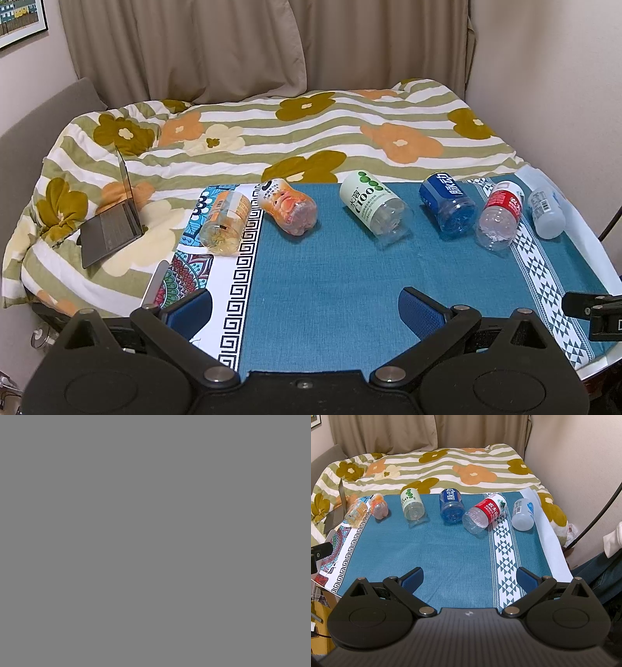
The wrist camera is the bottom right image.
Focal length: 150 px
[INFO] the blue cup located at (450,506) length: 102 mm
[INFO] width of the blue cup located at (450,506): 62 mm
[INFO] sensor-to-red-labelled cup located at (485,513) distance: 340 mm
